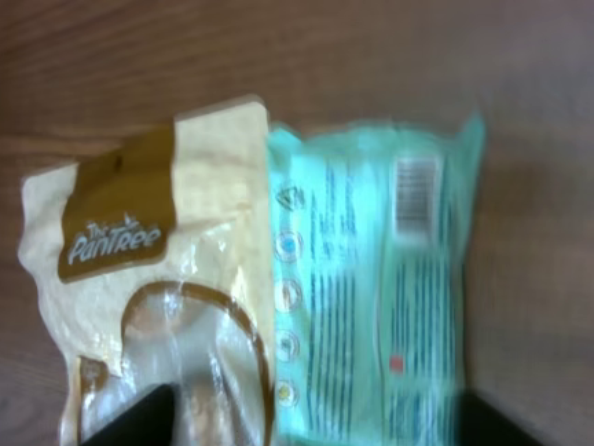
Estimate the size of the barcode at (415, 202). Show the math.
True span ≈ 2.7 cm
Edges: (414, 239), (418, 157)
Span in the image = sqrt((418 - 414)^2 + (239 - 157)^2) = 82 px
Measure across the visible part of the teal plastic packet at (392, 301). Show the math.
True span ≈ 6.7 cm
Edges: (275, 301), (462, 301)
Span in the image = 462 - 275 = 187 px
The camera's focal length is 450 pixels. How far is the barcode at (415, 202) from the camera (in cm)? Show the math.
Distance from the camera = focal length * true span / span in the image = 450 * 2.7 / 82 = 14.8 cm
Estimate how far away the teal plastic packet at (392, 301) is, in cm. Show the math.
Distance from the camera = focal length * true span / span in the image = 450 * 6.7 / 187 = 16.1 cm
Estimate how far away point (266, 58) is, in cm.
18.5
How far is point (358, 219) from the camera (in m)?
0.15
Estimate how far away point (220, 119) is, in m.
0.19
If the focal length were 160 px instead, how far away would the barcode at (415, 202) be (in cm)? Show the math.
Distance from the camera = focal length * true span / span in the image = 160 * 2.7 / 82 = 5.3 cm
